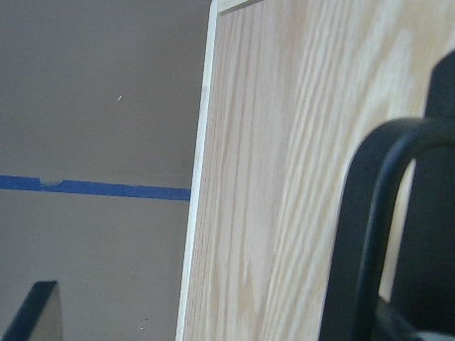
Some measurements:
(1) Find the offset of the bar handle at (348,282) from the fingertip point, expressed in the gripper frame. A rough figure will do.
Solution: right: 39 mm, up: 18 mm and back: 30 mm
